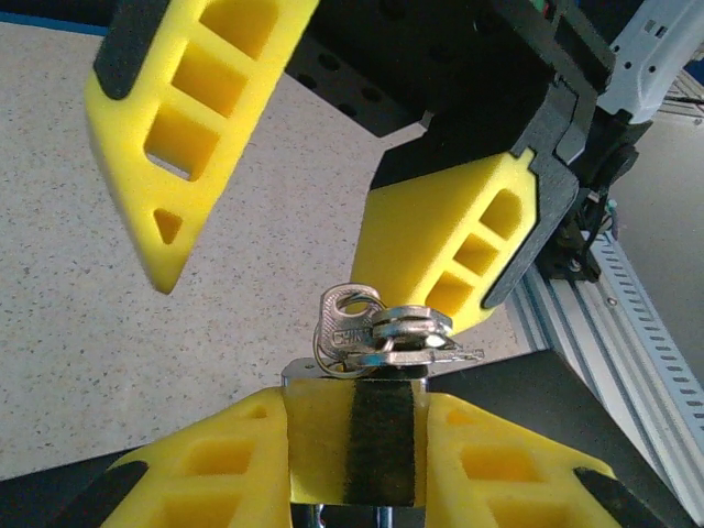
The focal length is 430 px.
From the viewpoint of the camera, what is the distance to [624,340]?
16.35 inches

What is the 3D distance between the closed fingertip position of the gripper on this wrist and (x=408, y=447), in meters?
0.015

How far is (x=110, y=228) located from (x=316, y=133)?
260mm

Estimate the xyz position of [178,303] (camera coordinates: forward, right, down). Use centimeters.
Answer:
(35.0, -14.2, 3.2)

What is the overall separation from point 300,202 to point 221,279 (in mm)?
124

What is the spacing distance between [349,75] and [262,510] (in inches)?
4.38

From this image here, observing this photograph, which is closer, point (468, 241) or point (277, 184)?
point (468, 241)

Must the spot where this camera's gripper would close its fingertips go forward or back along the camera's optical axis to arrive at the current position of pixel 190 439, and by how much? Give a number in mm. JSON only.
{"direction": "back", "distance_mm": 22}

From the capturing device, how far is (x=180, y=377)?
313 mm

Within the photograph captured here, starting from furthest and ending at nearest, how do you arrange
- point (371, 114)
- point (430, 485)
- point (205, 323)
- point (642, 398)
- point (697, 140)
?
1. point (697, 140)
2. point (642, 398)
3. point (205, 323)
4. point (371, 114)
5. point (430, 485)

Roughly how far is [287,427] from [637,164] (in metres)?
0.729

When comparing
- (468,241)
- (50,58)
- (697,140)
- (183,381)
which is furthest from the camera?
(697,140)

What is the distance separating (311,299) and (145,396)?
0.486 feet

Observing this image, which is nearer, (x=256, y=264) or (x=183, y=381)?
(x=183, y=381)

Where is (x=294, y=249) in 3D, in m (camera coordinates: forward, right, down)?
(0.408, -0.055, -0.014)

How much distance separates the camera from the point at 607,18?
35.8 centimetres

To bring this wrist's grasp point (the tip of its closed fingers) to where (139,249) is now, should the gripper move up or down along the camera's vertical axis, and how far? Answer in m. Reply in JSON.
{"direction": "up", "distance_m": 0.037}

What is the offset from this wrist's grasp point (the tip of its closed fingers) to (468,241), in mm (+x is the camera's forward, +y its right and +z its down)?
(12, 27, -40)

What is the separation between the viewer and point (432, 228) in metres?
0.106

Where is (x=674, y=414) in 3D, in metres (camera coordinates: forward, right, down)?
(0.374, 0.285, 0.133)

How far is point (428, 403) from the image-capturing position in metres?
0.084

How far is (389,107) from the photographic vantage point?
131 millimetres

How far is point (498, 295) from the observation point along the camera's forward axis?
4.31 inches

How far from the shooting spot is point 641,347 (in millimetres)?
414

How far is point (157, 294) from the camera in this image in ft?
1.152

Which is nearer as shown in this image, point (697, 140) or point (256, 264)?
point (256, 264)
